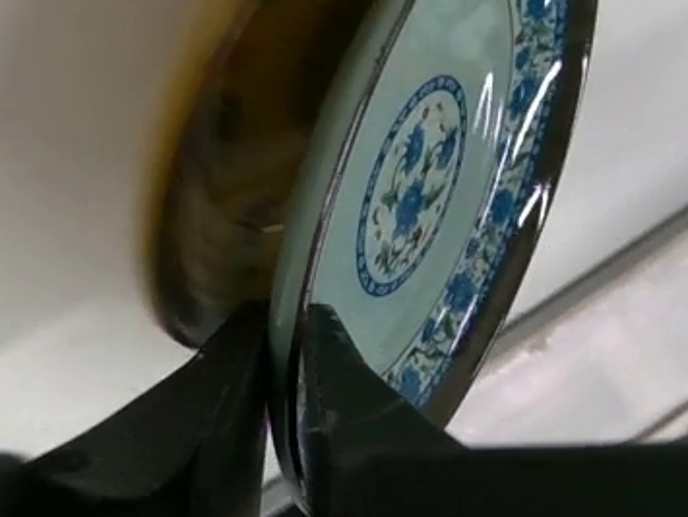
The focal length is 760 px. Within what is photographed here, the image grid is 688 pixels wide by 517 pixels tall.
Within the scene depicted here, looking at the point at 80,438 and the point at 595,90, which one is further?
the point at 595,90

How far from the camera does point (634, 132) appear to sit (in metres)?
0.30

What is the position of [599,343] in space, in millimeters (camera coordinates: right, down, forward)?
(156, 52, 473)

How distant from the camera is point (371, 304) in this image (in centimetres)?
18.0

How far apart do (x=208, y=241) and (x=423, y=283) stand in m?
0.07

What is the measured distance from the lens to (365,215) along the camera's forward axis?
159 mm

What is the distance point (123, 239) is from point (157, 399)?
9.9 centimetres

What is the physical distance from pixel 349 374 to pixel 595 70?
0.18 metres

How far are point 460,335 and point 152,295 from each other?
0.291ft

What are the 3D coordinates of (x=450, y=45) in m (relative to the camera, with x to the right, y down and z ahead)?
(0.022, -0.045, 0.160)

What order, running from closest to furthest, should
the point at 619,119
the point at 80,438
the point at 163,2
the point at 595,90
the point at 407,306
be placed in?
the point at 80,438 < the point at 163,2 < the point at 407,306 < the point at 595,90 < the point at 619,119

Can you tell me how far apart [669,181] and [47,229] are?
28.7cm

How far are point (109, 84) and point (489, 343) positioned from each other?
0.445ft

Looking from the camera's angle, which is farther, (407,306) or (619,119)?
(619,119)

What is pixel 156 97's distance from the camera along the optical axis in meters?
0.16

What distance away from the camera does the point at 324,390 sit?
97 millimetres

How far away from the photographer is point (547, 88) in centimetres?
20.2

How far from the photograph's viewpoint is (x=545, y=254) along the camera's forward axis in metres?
0.34

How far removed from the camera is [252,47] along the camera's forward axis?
0.442ft

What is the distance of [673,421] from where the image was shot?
2.797 ft

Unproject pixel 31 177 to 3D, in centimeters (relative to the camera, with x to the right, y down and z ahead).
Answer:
(-6.6, -1.7, 15.7)

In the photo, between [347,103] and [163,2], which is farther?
[163,2]

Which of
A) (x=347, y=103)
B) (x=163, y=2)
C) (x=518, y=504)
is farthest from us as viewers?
(x=163, y=2)
